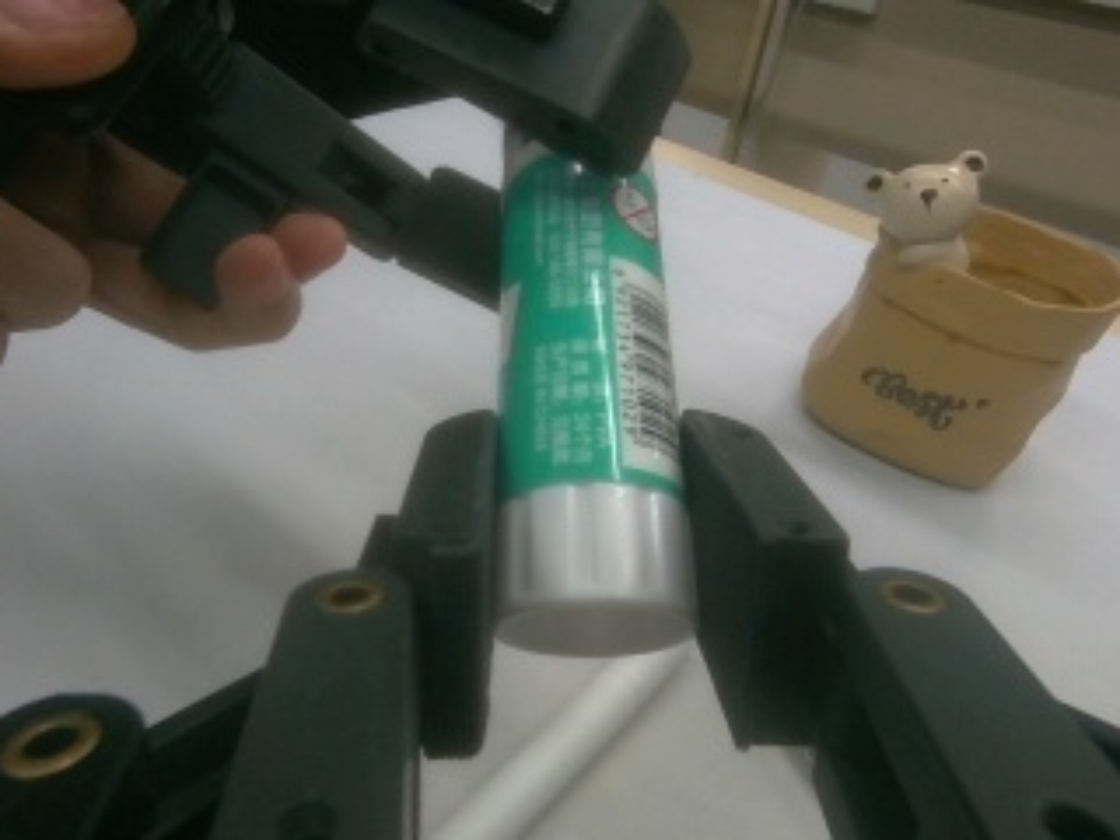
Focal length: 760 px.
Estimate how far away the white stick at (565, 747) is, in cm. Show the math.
Actual span ~ 1.3 cm
Edges: (546, 728), (585, 767)
Span in the image = sqrt((585 - 546)**2 + (767 - 728)**2) = 55 px
Depth = focal length * actual span / span in the image = 760 * 1.3 / 55 = 18.0 cm
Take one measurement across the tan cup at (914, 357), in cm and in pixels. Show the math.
Actual span ~ 10.0 cm
Edges: (852, 443), (1017, 217)
Span in the image = sqrt((1017 - 852)**2 + (443 - 217)**2) = 280 px
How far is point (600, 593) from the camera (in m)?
0.072
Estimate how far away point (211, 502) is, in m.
0.235
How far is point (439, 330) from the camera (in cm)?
32.3
